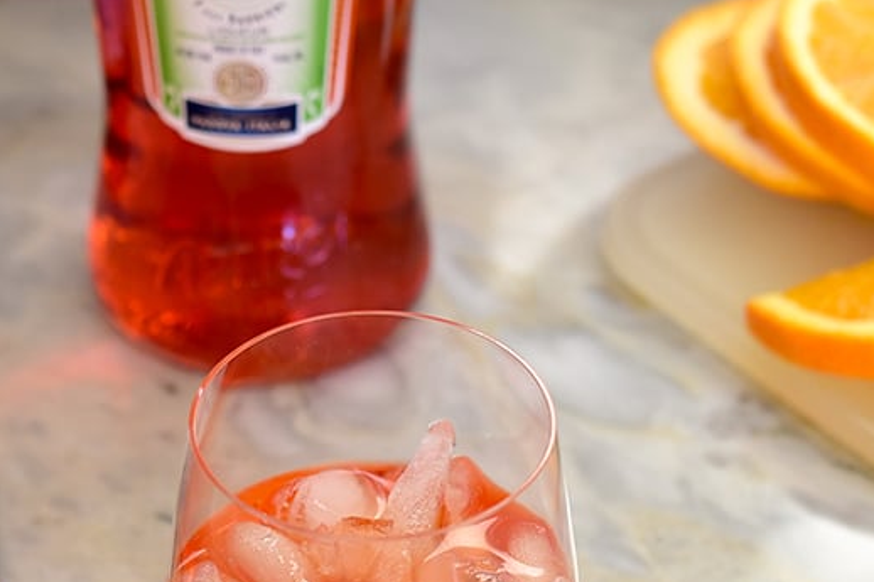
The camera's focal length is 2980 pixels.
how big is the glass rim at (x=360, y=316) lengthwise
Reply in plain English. Based on the photo, the length of the glass rim at (x=360, y=316) is estimated at 0.069 m.
